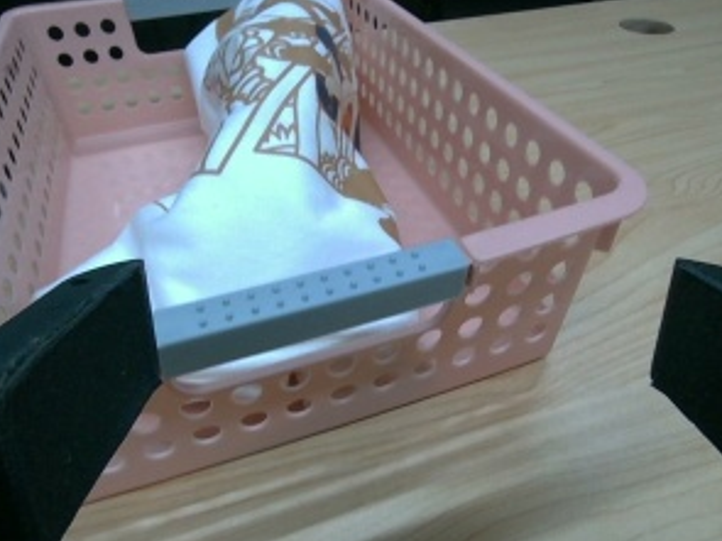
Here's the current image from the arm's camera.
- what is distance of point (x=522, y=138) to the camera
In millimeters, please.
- 203 millimeters, roughly.
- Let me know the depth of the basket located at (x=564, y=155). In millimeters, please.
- The basket located at (x=564, y=155) sits about 182 millimeters away.
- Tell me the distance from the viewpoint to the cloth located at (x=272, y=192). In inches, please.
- Approximately 7.6 inches.
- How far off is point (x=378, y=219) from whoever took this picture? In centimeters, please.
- The depth is 21.1 centimeters.
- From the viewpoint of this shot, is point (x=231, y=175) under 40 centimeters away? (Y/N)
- Y
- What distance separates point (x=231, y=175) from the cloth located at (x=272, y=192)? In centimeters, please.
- Just about 1.7 centimeters.
